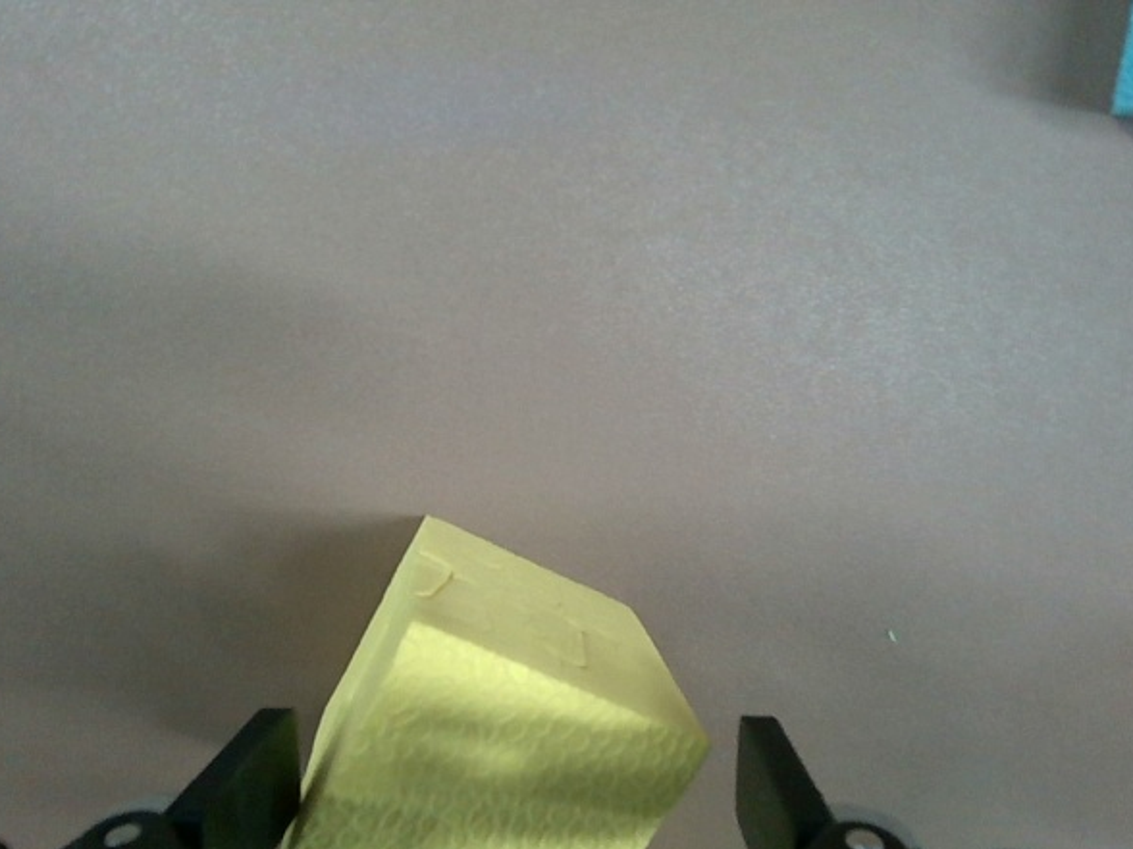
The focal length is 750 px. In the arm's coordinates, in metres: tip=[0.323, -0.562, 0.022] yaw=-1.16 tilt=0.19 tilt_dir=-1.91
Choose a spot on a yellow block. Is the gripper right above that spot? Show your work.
Yellow block: at (511, 740)
Spot straight below the gripper: (519, 752)
Error right in the picture ≈ -0.003 m
Error up in the picture ≈ 0.023 m
Picture right, in the arm's axes = (cos(yaw), sin(yaw)) = (cos(-1.16), sin(-1.16)) = (0.399, -0.917)
Picture up, in the arm's axes = (-sin(yaw), cos(yaw)) = (0.917, 0.399)
Move = error right × picture right + error up × picture up = -0.003 × (0.399, -0.917) + 0.023 × (0.917, 0.399) = (0.020, 0.012) m
Goal = tip + move = (0.323, -0.562) + (0.020, 0.012) = (0.343, -0.550) m
Length of the move = √(0.020² + 0.012²) = 0.023 m
Lined up (within 0.02 m)? 0.023 ≥ 0.02, so no
